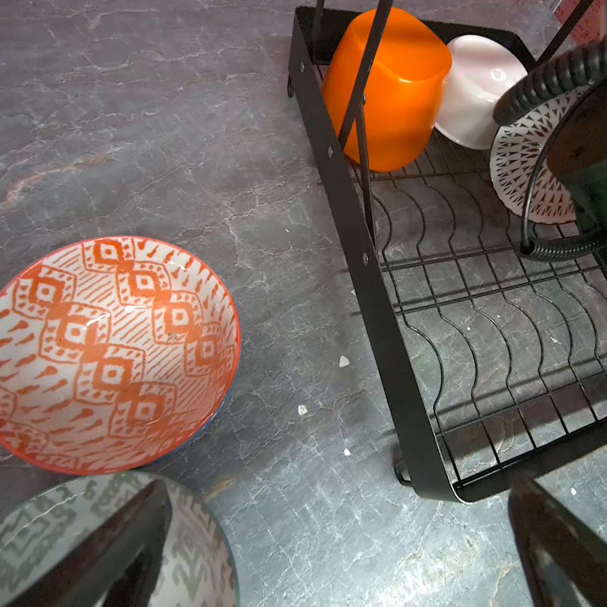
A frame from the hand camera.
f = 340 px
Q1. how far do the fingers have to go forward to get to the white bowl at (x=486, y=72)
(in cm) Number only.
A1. 33.8

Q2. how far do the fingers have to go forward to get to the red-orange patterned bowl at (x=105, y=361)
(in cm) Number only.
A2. 11.3

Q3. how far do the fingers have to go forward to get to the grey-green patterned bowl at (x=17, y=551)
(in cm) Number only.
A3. 2.7

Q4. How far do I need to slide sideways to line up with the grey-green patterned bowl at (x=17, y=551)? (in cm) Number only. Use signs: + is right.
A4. -13.8

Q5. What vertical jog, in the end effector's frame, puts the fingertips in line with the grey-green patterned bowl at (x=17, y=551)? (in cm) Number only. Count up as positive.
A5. -6.8

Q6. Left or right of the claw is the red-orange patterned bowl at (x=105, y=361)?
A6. left

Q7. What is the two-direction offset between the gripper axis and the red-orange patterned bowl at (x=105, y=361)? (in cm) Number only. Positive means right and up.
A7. -14.1, -3.7

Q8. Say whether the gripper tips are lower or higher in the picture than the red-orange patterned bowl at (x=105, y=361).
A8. lower

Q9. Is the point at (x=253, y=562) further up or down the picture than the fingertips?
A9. down

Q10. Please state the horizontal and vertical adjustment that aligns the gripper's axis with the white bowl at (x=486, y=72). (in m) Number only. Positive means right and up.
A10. 0.152, 0.126

